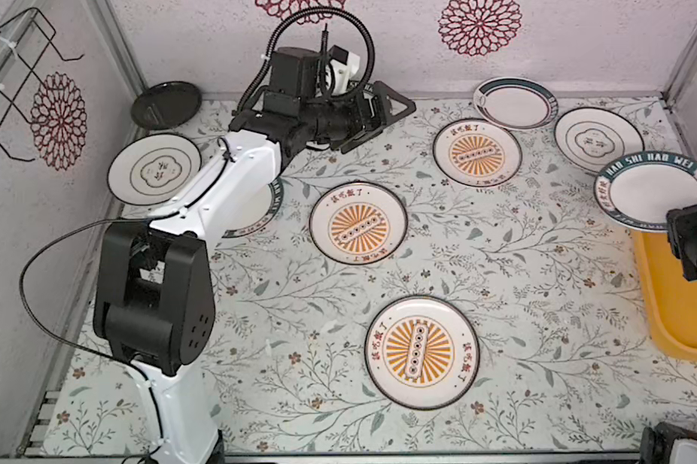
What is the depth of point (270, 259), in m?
0.992
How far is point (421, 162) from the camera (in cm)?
113.4
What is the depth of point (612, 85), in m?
1.292
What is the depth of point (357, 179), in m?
1.104
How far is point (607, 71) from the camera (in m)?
1.262
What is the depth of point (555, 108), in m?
1.203
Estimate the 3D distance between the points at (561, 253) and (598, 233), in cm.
8.6
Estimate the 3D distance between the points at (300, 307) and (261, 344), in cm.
8.4
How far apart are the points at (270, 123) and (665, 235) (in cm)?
57.9
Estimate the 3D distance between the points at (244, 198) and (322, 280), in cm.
39.6
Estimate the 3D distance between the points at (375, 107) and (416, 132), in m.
0.418
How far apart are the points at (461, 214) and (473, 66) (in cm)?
37.0
